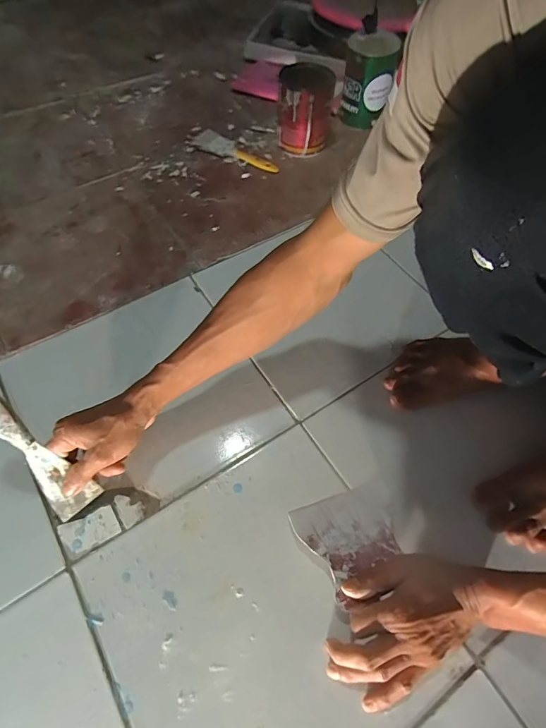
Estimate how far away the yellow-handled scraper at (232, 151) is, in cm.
79.2
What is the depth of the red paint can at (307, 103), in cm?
76.4
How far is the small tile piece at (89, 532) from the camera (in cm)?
43.8
